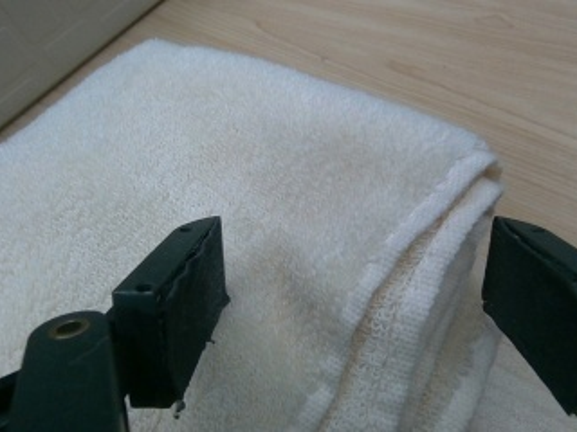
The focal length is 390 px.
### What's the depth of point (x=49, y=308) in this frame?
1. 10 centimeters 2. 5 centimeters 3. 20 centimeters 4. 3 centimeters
1

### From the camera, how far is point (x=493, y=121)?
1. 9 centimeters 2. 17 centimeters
2

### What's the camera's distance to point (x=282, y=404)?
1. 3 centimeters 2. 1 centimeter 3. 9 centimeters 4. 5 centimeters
3

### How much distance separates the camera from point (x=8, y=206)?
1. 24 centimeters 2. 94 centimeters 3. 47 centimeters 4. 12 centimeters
4

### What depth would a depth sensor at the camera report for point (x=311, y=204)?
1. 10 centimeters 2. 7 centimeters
1

